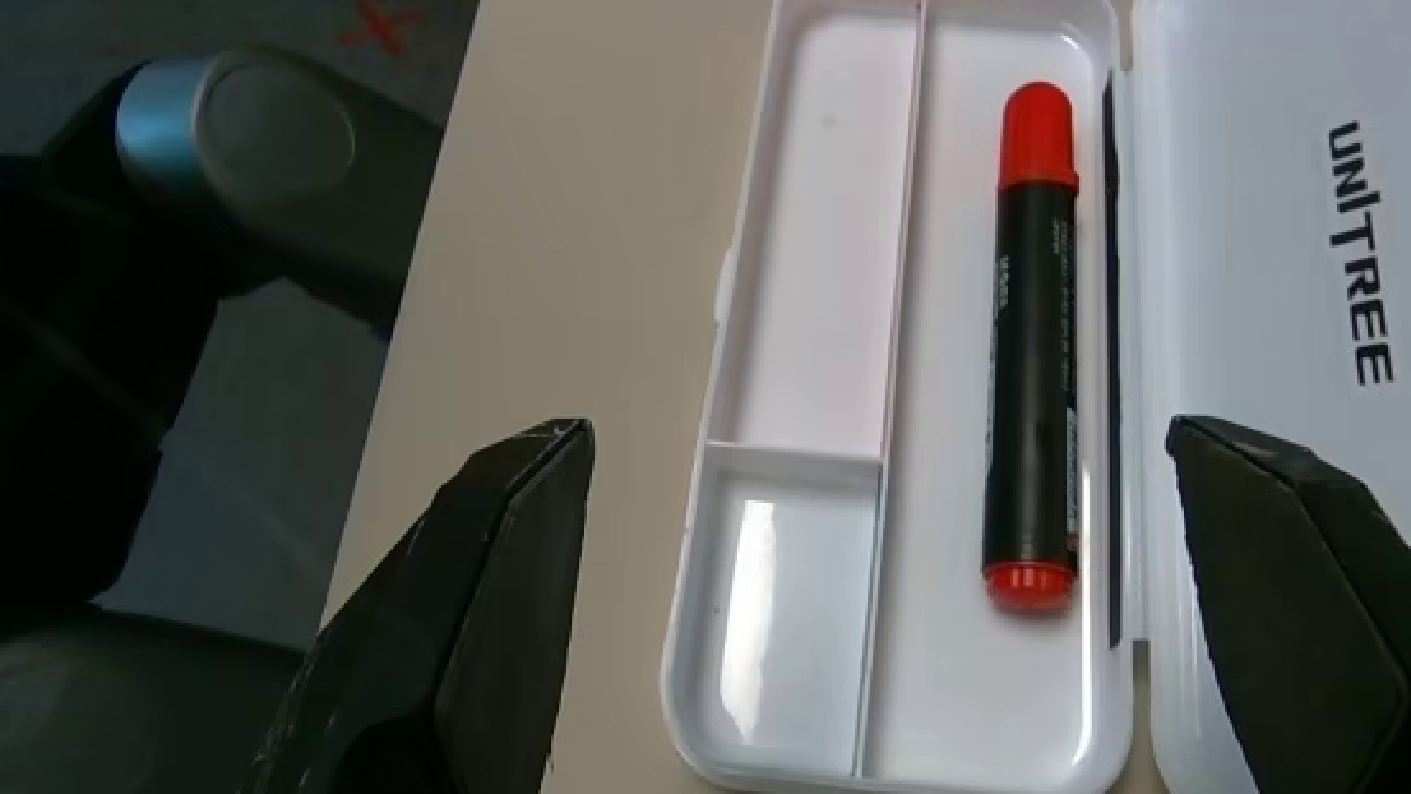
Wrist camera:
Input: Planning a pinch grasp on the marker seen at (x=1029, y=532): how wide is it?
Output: 1.7 centimeters
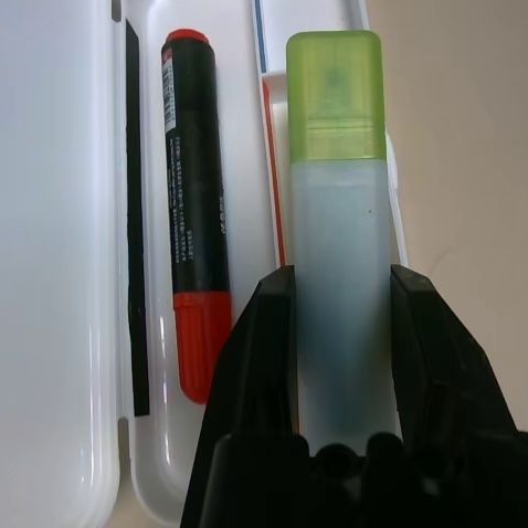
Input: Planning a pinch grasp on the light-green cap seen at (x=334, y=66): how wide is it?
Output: 2.5 centimeters
